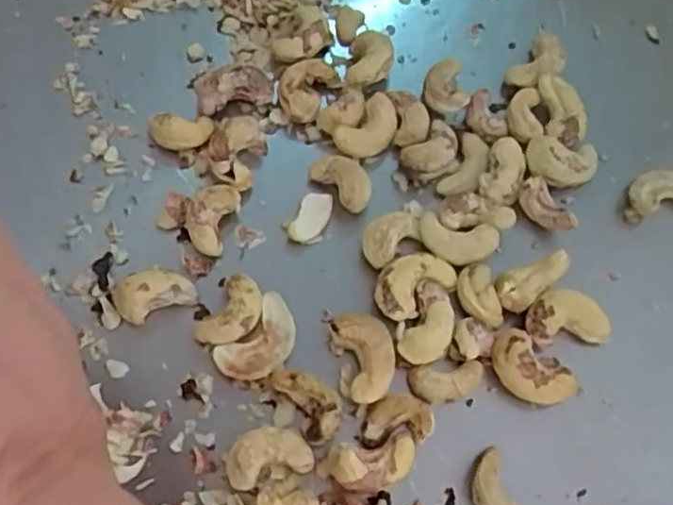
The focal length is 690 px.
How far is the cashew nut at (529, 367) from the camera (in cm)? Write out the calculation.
Edge pixels: (497, 334), (570, 398)
Physical size ≈ 3.0 cm
Apparent size = √((570 - 497)² + (398 - 334)²) = 97 px
Depth = focal length × physical size / apparent size = 690 × 3.0 / 97 = 21.3 cm
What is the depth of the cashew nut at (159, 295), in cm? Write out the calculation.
Edge pixels: (116, 309), (191, 282)
Physical size ≈ 2.5 cm
Apparent size = √((191 - 116)² + (309 - 282)²) = 80 px
Depth = focal length × physical size / apparent size = 690 × 2.5 / 80 = 21.6 cm
